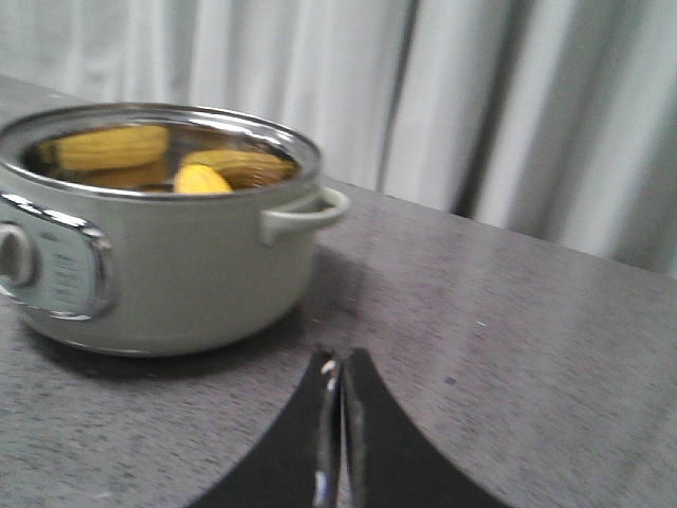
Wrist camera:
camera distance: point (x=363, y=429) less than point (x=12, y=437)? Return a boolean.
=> true
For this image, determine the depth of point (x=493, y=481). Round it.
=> About 0.32 meters.
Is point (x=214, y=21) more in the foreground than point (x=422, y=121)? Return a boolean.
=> false
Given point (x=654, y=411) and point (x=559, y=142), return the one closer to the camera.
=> Closer: point (x=654, y=411)
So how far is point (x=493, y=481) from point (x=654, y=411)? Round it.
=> About 0.17 meters apart.
